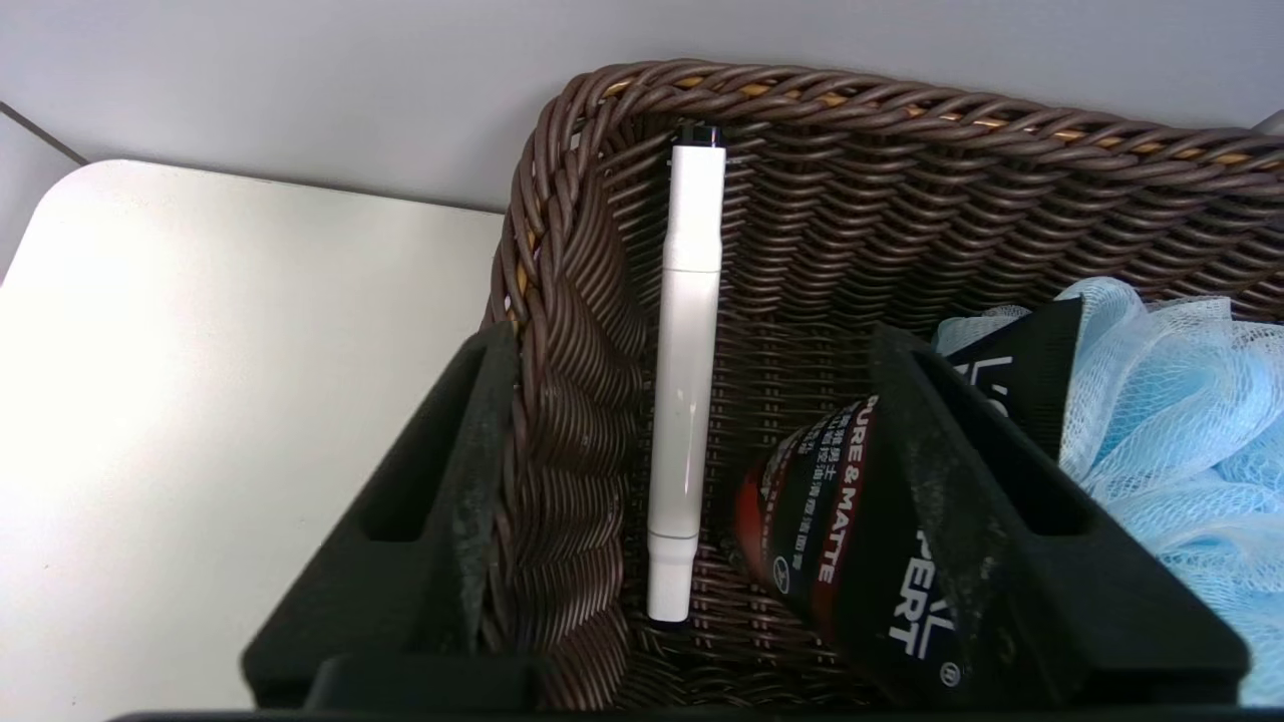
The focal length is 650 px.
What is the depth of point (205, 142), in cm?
25.8
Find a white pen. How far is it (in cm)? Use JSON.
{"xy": [684, 381], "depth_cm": 17.4}
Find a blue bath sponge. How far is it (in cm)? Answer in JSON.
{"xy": [1175, 401], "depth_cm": 13.0}
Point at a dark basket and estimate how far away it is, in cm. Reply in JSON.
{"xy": [804, 111], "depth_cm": 16.2}
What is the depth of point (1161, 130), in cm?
16.5
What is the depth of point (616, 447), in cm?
21.5
